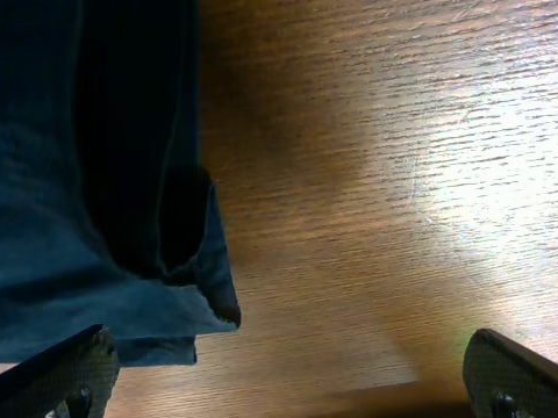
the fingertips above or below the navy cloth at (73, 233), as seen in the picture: below
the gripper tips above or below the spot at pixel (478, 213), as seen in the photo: below
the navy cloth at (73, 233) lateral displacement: left: 7.2 cm
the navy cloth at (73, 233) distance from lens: 12.4 cm
